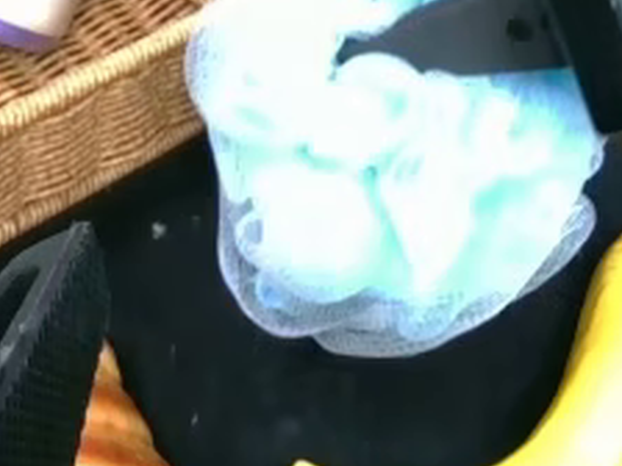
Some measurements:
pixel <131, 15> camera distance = 42cm
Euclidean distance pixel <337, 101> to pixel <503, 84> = 4cm
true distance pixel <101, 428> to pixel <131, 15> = 21cm
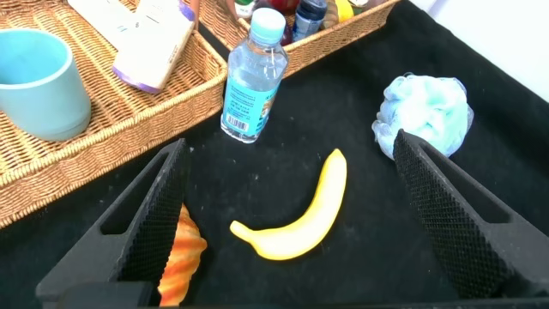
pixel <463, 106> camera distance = 36cm
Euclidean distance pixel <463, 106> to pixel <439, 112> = 4cm
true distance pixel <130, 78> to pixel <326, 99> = 29cm
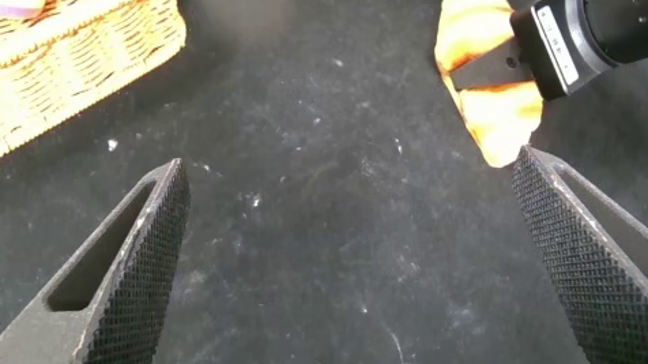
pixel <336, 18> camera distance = 33cm
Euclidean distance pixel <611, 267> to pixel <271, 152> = 21cm
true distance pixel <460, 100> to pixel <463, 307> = 14cm
